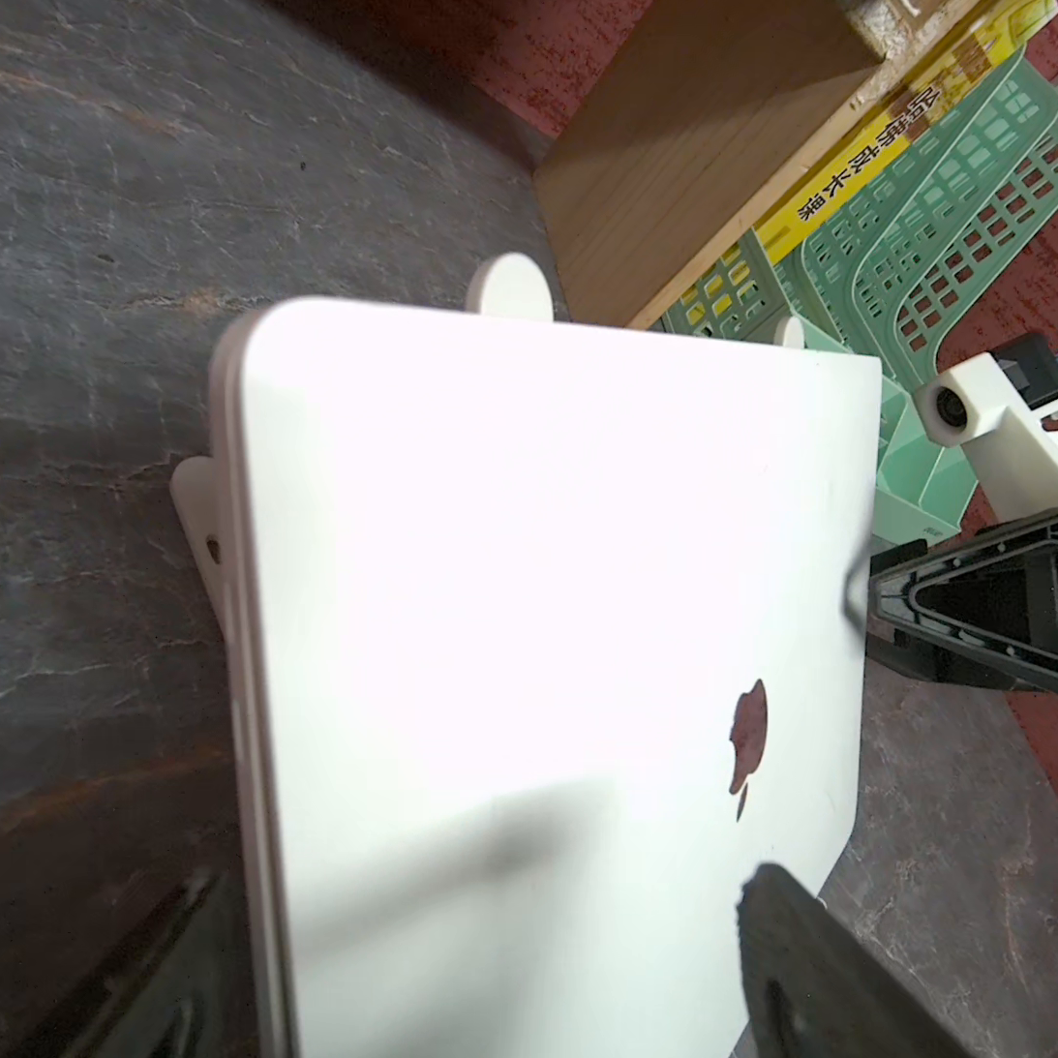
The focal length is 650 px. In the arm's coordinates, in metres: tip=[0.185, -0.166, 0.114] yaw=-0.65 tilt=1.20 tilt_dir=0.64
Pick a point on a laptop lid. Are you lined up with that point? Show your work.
Laptop lid: at (519, 607)
Spot straight below the gripper: (470, 901)
Offset right in the picture ≈ -0.005 m (as if seen from straight overhead; perspective puts the point's pixel right of the landing spot)
Offset up in the picture ≈ 0.035 m
Picture right, in the arm's axes = (cos(yaw), sin(yaw)) = (cos(-0.65), sin(-0.65)) = (0.796, -0.605)
Picture up, in the arm's axes = (-sin(yaw), cos(yaw)) = (0.605, 0.796)
Move = offset right * picture right + offset up * picture up = -0.005 * (0.796, -0.605) + 0.035 * (0.605, 0.796) = (0.017, 0.031) m
New position = tip + move = (0.185, -0.166) + (0.017, 0.031) = (0.202, -0.135) m
Length of the move = sqrt(0.017^2 + 0.031^2) = 0.035 m
Lined up (within 0.02 m)? 0.035 >= 0.02, so no
